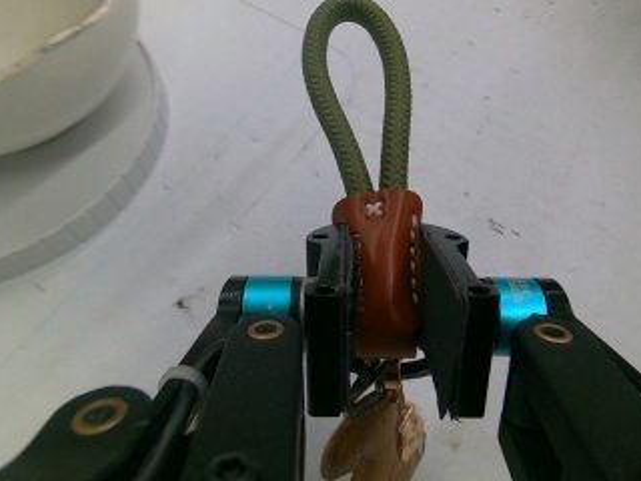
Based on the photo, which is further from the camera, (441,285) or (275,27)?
(275,27)

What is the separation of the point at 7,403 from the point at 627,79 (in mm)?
353

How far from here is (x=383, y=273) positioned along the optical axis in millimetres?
84

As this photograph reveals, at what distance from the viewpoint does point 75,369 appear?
0.545ft

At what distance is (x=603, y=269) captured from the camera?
197 mm

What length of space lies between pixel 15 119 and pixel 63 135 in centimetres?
4.9

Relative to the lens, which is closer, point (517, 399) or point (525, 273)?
point (517, 399)

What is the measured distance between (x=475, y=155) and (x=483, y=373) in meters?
0.174

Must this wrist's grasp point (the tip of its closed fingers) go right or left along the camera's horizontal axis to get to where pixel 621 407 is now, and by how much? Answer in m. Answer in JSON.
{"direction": "right", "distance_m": 0.023}

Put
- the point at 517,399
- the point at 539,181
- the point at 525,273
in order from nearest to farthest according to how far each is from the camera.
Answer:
1. the point at 517,399
2. the point at 525,273
3. the point at 539,181

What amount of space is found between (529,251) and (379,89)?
11.8 centimetres

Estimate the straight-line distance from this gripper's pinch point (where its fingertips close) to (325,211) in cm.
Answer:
9.3

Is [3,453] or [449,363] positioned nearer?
[449,363]

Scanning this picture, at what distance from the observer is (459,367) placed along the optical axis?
7.2 centimetres

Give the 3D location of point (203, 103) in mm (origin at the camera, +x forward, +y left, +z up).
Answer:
(227, 60, 71)

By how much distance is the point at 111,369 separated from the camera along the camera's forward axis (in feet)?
0.548

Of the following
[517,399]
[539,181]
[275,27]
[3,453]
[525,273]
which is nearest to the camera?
[517,399]

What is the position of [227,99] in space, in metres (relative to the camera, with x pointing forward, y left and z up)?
(0.230, 0.048, 0.074)

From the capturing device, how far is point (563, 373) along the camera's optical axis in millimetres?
58

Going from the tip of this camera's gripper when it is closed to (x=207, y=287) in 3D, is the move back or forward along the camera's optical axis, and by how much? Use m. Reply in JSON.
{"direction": "forward", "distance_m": 0.070}

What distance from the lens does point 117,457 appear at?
0.052 metres

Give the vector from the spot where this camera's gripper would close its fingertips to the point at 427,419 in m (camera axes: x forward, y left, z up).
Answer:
(0.051, -0.026, -0.061)

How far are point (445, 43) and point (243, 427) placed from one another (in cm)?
26.7

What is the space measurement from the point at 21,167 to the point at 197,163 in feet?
0.235

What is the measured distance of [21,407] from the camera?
16.0cm

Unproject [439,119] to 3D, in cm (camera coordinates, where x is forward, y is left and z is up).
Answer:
(23.2, -6.5, 6.6)

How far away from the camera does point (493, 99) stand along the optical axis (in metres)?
0.242
